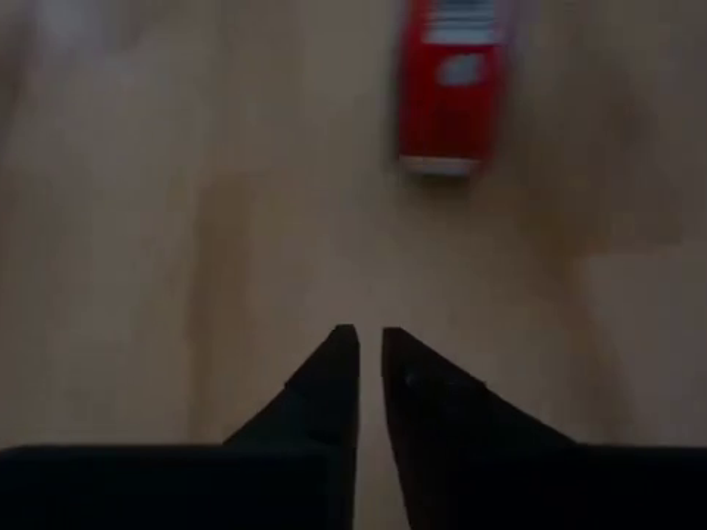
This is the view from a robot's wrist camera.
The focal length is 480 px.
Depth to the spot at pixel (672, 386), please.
14.3 centimetres
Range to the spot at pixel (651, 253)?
16.4 centimetres
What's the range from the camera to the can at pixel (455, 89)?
15.6 centimetres
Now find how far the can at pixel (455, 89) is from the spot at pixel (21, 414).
18.8 centimetres
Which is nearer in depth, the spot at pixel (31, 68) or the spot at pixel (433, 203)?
The spot at pixel (433, 203)
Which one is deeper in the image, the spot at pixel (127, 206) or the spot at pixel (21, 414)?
The spot at pixel (127, 206)
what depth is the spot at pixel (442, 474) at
6.7 centimetres
